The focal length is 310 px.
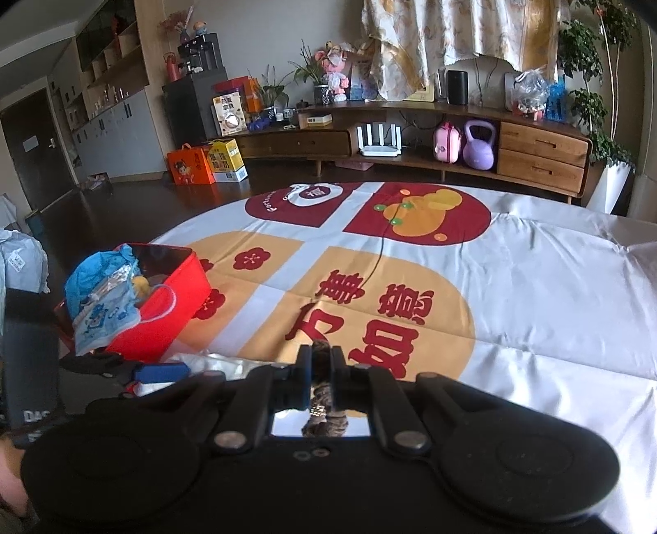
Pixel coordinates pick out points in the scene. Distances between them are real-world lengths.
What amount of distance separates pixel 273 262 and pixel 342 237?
4.20 inches

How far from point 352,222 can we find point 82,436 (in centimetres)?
45.3

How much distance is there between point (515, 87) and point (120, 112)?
3452mm

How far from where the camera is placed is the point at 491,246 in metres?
0.375

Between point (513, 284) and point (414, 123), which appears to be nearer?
point (513, 284)

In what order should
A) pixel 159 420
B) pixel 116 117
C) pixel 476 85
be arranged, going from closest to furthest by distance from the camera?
1. pixel 159 420
2. pixel 476 85
3. pixel 116 117

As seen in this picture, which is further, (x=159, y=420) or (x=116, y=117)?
(x=116, y=117)

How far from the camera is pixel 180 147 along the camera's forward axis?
232.6 cm

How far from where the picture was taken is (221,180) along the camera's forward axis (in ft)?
7.021

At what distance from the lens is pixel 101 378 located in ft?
0.551

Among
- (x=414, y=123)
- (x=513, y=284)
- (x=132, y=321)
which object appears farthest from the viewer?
(x=414, y=123)

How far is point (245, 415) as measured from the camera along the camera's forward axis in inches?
2.54

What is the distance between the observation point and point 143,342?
0.279 metres

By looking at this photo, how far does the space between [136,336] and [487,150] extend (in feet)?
5.345

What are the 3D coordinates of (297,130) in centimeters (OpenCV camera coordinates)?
(-15.4, -93.0, 172.8)

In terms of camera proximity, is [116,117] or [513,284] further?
[116,117]

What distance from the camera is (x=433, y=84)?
1.399 metres

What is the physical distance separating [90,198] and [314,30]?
3.314 metres

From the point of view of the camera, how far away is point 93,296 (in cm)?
31.1

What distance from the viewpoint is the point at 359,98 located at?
5.497 ft

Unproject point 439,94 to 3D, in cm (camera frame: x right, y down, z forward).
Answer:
(68.5, -108.6, 145.4)

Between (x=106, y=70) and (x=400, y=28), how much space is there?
3.154 meters

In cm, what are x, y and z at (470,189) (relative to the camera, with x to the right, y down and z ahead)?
(28.5, -17.5, 51.9)
